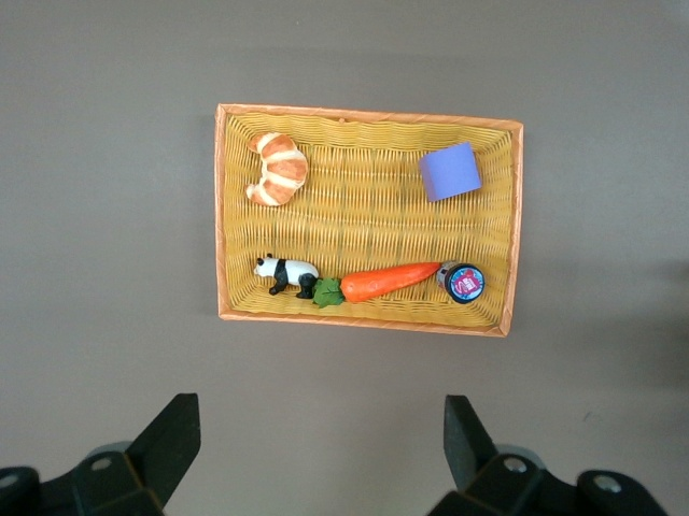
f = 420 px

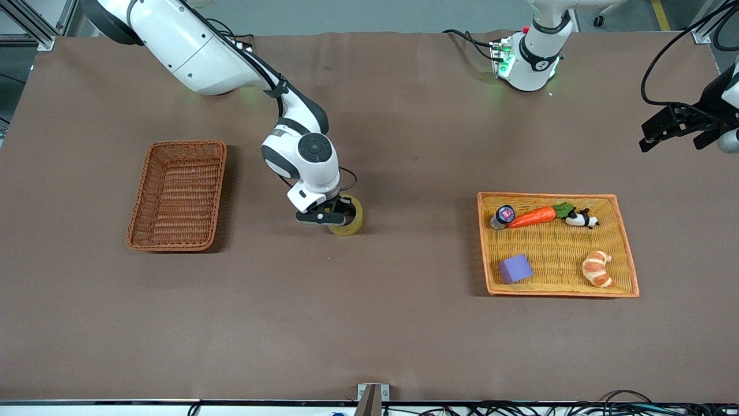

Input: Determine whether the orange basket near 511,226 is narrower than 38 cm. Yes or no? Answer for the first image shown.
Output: Yes.
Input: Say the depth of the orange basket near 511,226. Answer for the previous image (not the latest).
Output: 54.3 cm.
